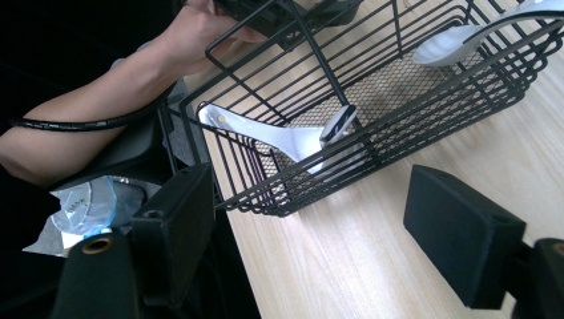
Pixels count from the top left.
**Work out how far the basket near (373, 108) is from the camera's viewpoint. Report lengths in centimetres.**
27.1

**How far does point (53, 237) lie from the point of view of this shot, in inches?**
54.9

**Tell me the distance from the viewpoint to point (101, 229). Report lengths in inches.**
43.3

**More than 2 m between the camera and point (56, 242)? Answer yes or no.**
No

